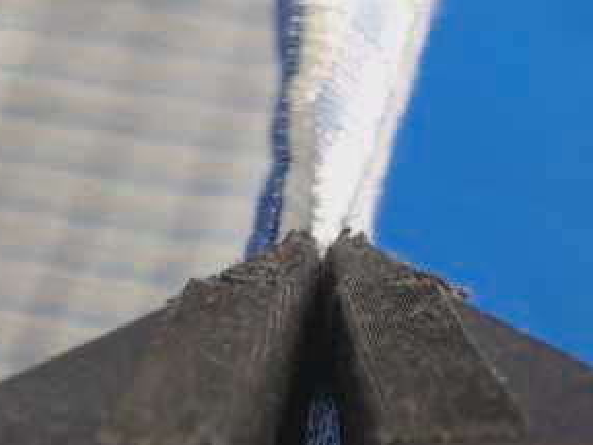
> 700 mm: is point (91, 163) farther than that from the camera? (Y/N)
N
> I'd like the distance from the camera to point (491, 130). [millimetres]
Approximately 332 mm
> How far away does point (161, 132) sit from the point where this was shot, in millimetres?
Approximately 346 mm
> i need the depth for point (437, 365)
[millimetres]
Approximately 107 mm
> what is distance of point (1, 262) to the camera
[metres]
Approximately 0.333 m
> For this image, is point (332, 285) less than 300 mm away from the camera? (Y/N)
Y
